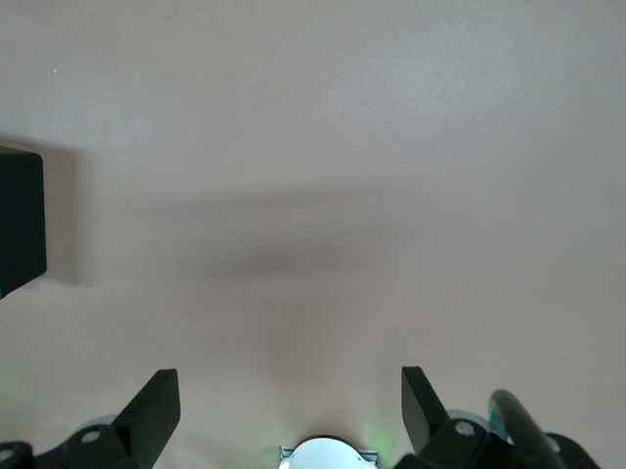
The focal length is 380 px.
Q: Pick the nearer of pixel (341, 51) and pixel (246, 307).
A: The nearer one is pixel (341, 51).
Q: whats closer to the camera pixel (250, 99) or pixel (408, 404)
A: Pretty sure it's pixel (408, 404).
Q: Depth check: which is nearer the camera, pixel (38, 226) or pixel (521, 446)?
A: Pixel (521, 446), by the look of it.
